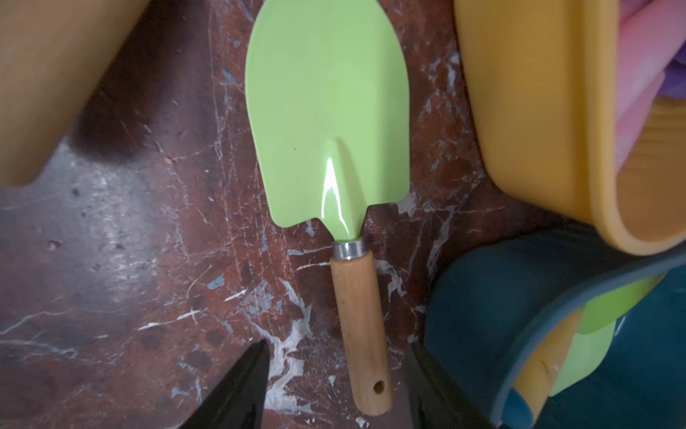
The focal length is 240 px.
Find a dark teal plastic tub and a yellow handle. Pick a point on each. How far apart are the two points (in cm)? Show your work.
Dark teal plastic tub: at (508, 291), depth ~ 11.3 cm
Yellow handle: at (356, 283), depth ~ 11.6 cm
Gap in the image plane ~ 7.1 cm
Depth gap = 11.6 - 11.3 = 0.3 cm
Total distance = sqrt(gap in the image plane**2 + depth gap**2) = sqrt(7.1**2 + 0.3**2) = 7.1 cm
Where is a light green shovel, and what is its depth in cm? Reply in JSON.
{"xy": [327, 85], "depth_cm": 10.6}
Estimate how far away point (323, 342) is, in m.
0.15
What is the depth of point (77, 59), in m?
0.07
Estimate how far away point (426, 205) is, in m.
0.14
